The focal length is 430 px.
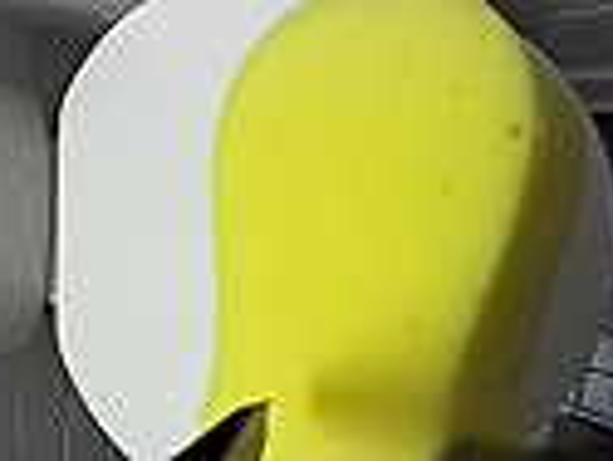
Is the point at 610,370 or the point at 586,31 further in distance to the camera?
the point at 610,370

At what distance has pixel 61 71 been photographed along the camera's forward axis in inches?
26.59

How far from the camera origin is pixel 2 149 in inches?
17.36

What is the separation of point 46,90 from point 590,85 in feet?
2.425

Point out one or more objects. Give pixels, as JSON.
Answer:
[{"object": "white lid", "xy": [134, 247]}, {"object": "sponge", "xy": [375, 232]}]

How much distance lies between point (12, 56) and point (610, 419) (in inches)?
36.36

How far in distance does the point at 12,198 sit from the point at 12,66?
11.85 inches

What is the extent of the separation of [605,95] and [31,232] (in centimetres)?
64.9

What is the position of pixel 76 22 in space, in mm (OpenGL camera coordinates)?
(-307, 279, -590)

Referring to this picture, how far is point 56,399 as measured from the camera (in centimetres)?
78.2

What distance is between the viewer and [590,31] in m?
0.345

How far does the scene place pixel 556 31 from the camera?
35.6 cm

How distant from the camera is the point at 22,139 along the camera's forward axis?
1.480 feet

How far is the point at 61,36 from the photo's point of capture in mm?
654

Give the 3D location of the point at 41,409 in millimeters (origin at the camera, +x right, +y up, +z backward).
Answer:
(-459, -312, -766)

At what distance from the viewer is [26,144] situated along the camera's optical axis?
45.4cm
